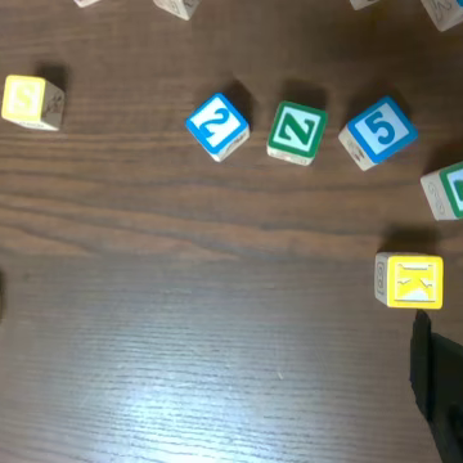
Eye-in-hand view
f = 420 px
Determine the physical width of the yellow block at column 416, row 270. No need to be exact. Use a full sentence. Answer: A grasp on the yellow block at column 416, row 270 requires a jaw opening of about 3cm.
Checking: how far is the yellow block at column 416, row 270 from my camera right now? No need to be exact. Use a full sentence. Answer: The depth of the yellow block at column 416, row 270 is 24cm.
